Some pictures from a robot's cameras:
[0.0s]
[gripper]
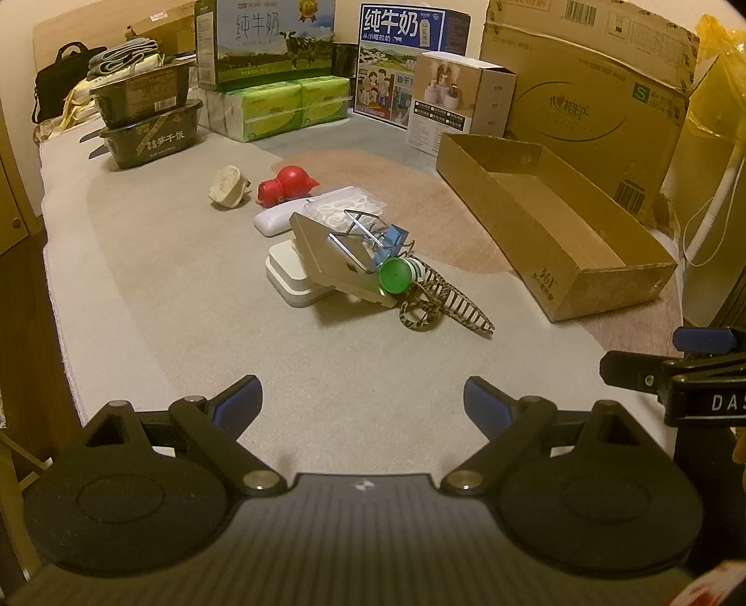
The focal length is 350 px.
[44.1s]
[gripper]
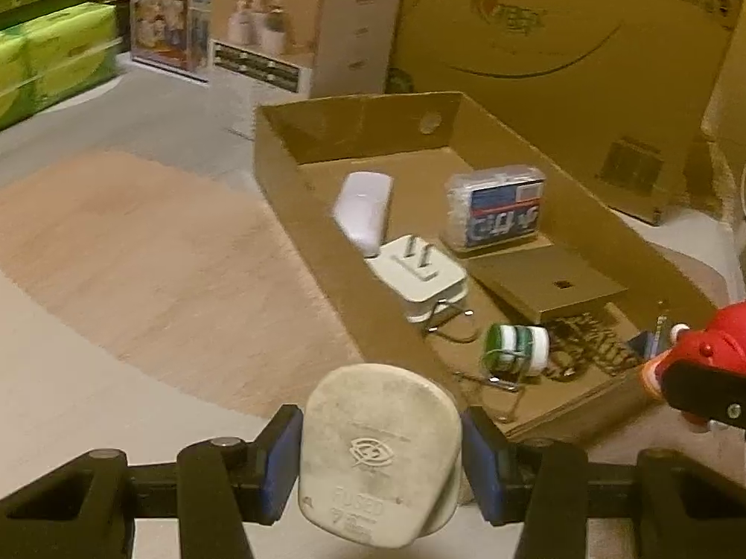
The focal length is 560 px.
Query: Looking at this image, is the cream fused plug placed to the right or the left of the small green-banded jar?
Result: left
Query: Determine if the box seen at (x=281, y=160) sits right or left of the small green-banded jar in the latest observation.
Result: left
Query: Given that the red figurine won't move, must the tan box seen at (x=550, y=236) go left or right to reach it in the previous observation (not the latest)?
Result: left
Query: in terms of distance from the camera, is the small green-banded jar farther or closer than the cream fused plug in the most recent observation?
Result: farther
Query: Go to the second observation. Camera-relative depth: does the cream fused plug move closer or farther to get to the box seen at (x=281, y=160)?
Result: farther
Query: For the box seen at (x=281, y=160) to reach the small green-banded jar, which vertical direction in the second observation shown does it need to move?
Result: down
